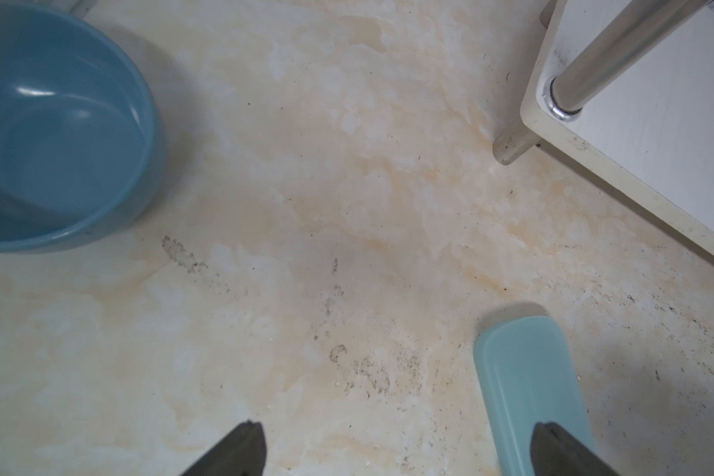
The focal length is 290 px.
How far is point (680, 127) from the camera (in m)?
0.222
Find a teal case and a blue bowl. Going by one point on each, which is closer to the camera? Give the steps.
Teal case: at (522, 353), depth ≈ 22.6 cm
Blue bowl: at (66, 142), depth ≈ 17.0 cm
Depths: 17.0 < 22.6
Answer: blue bowl
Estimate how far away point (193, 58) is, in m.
0.199
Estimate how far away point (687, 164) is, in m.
0.218
